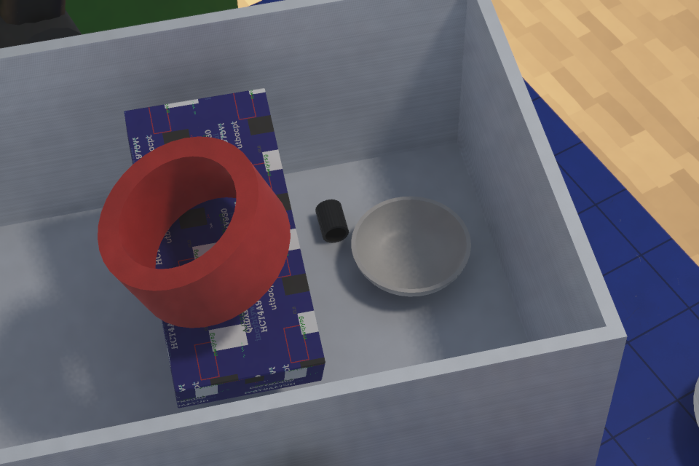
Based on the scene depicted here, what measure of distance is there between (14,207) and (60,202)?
0.03m

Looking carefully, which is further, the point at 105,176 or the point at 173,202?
the point at 105,176

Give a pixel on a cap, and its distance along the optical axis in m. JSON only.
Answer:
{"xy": [332, 220], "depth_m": 1.073}

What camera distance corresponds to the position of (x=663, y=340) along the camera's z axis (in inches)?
40.80

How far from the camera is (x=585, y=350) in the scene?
2.751 feet

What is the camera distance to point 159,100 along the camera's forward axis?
40.59 inches

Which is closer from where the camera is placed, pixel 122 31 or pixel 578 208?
pixel 122 31

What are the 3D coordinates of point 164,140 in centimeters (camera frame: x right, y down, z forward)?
(-11.9, -6.0, 97.6)

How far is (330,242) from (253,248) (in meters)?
0.22

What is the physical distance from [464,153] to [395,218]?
0.267ft

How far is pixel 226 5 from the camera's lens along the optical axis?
1.75 metres

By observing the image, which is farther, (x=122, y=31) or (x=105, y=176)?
(x=105, y=176)

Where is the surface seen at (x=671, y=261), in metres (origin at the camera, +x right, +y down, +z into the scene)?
(0.228, 0.020, 1.076)

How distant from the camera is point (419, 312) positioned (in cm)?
104.8

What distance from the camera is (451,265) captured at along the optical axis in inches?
41.83

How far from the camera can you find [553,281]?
0.94 meters

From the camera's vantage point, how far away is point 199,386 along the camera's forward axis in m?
0.92

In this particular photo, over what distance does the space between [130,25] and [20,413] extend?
0.76 meters
